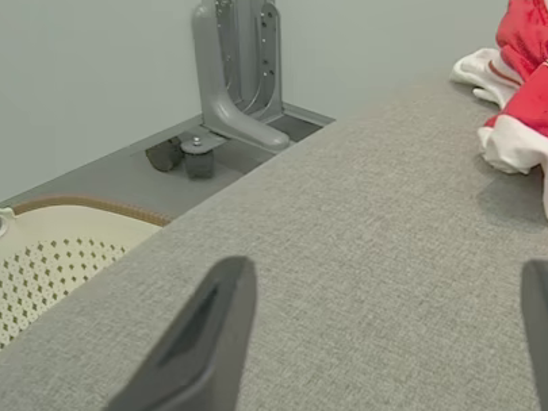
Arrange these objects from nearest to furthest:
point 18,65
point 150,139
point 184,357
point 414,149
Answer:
1. point 184,357
2. point 414,149
3. point 18,65
4. point 150,139

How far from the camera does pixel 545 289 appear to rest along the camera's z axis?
91 millimetres

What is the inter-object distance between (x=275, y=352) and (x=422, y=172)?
15.0 cm

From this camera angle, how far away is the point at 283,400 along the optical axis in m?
0.243

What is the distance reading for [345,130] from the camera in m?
0.427

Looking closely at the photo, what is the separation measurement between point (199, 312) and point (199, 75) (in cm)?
93.3

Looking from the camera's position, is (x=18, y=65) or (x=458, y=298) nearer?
(x=458, y=298)

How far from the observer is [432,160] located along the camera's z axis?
1.231 feet

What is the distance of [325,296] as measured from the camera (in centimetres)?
28.2

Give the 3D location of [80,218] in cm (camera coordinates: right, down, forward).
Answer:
(-20.5, 1.5, 75.0)

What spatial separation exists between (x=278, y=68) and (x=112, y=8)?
0.297 metres

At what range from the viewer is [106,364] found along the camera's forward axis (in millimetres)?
261

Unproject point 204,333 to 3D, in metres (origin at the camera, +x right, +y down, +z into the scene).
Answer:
(-0.009, 0.017, 0.088)

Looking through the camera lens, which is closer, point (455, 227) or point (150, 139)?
point (455, 227)

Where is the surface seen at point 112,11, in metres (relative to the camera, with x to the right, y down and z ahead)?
(-0.196, -0.241, 0.874)

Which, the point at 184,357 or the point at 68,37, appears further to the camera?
the point at 68,37

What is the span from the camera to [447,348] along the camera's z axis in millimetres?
251

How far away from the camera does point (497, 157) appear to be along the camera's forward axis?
1.009ft

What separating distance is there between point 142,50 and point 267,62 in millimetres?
209

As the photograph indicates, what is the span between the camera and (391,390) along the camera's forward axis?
9.40 inches

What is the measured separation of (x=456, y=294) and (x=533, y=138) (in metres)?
0.079

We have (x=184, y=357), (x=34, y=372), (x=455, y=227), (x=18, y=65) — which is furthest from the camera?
(x=18, y=65)

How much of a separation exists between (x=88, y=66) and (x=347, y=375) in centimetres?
71.6
